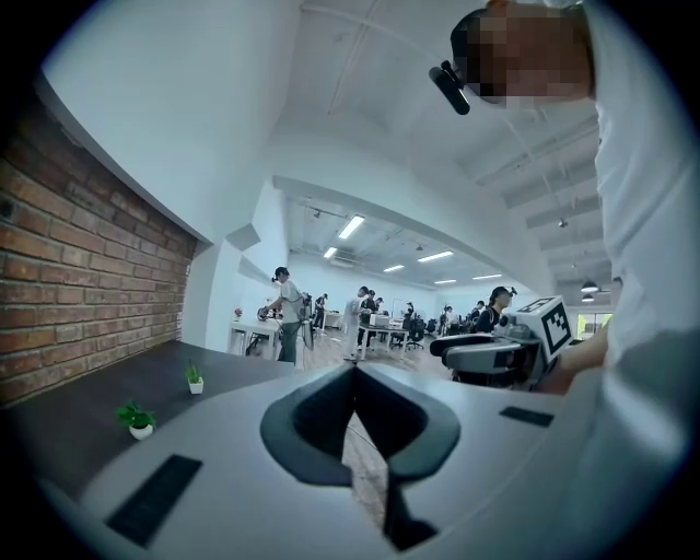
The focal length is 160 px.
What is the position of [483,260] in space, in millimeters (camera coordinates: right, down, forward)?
(2184, -338, 2267)

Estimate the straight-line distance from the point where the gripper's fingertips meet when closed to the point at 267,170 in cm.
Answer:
145.8

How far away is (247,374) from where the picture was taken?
2.157ft

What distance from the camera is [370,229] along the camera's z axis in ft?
12.822

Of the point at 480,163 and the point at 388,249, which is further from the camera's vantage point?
the point at 388,249

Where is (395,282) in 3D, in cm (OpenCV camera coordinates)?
(129.9, 3.9, 470.4)

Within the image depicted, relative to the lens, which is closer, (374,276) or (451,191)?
(451,191)

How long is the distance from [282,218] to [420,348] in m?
5.085

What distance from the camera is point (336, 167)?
4.398 feet

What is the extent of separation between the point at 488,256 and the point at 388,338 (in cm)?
317.9

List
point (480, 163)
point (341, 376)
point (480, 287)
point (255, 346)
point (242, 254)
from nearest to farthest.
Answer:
point (341, 376) → point (242, 254) → point (480, 163) → point (255, 346) → point (480, 287)

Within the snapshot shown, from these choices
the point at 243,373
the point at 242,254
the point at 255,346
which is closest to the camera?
the point at 243,373

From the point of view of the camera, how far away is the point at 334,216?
3.406 meters

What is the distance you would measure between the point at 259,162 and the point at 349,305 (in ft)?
10.194

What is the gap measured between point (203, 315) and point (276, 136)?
63.87 inches

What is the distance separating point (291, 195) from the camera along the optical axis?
2.717m

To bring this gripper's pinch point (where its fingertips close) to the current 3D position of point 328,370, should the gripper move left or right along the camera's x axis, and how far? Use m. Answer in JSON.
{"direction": "left", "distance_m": 0.022}

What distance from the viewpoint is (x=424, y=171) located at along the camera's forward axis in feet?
5.738

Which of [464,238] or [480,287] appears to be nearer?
[464,238]

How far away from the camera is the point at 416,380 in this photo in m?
0.076

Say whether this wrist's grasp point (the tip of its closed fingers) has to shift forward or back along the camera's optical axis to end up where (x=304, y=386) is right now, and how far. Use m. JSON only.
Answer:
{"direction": "back", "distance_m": 0.038}

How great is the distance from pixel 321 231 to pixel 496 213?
3.948 meters

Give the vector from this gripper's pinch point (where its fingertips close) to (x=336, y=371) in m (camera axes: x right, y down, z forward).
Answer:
(-0.017, 0.003, -0.014)

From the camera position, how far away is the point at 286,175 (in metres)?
1.190

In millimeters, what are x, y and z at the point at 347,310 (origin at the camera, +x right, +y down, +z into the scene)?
(-81, 656, 3715)

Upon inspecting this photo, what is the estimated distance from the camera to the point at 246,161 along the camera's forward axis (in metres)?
0.958

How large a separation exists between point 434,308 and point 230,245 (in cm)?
527.7
